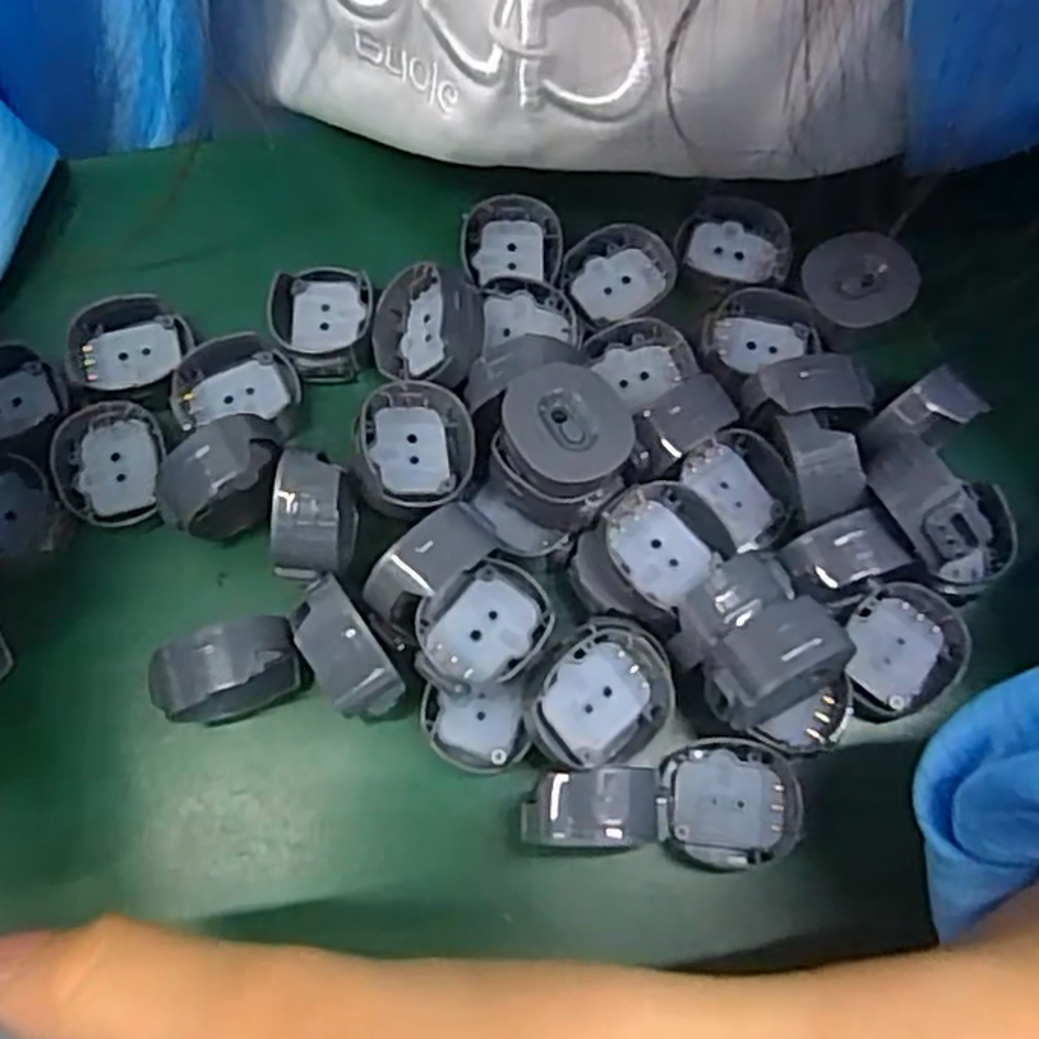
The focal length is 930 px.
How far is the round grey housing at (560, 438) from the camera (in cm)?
20.0
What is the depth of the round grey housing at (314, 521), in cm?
19.9
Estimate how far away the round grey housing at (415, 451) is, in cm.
20.7
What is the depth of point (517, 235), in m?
0.23
